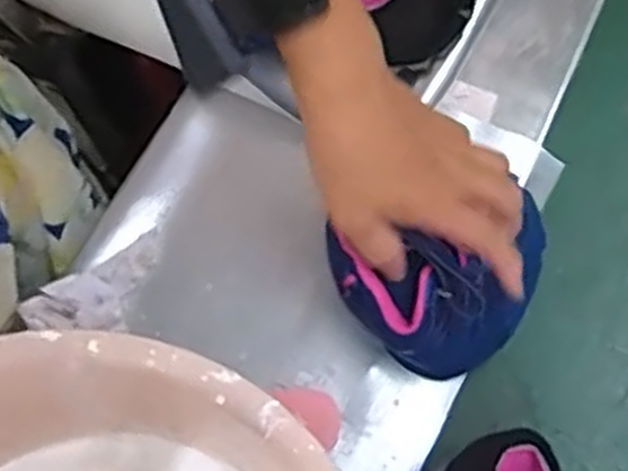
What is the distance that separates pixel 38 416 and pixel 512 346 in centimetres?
28.8

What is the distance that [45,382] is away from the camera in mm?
456

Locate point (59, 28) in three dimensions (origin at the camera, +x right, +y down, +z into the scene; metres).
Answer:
(-0.174, -0.144, 0.634)

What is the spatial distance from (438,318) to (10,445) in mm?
238

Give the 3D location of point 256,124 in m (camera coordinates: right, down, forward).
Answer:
(-0.037, -0.076, 0.609)

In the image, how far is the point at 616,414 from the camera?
54.7cm

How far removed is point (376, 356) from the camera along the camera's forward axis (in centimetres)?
55.0

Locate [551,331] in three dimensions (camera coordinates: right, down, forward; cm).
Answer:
(15.9, 6.4, 57.2)

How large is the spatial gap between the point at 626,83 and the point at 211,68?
0.338 meters

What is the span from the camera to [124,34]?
2.008ft

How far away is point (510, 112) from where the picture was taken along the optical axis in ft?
1.981

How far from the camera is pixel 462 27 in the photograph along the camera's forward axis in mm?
583

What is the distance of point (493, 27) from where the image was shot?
0.625m

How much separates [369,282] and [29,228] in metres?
0.217

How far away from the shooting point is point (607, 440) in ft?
1.775

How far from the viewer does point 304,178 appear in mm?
598
